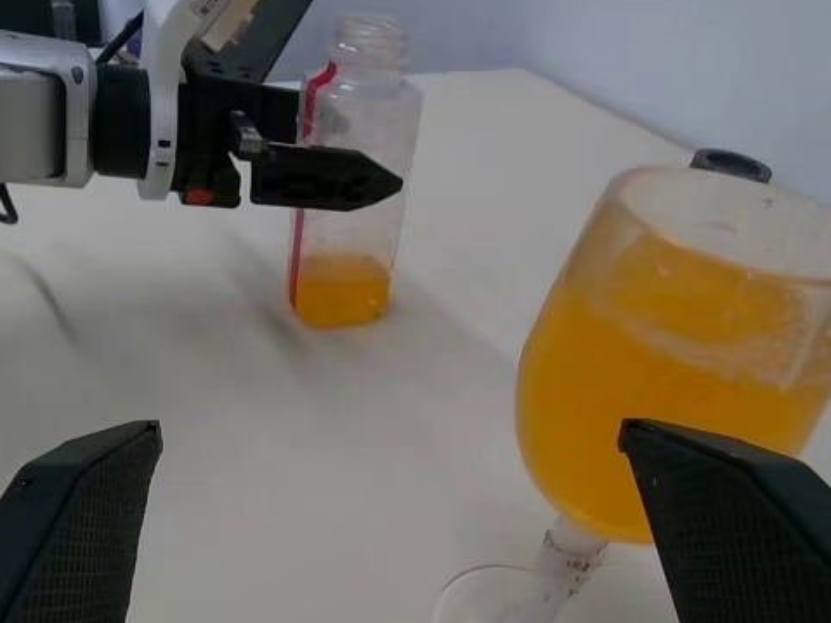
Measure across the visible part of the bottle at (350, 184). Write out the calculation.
True size: about 16.2 cm
Endpoints: (332, 326), (373, 15)
Size in pixels = sqrt((373 - 332)^2 + (326 - 15)^2) = 314 px
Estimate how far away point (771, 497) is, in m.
0.072
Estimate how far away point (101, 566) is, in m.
0.078
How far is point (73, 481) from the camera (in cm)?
7.5
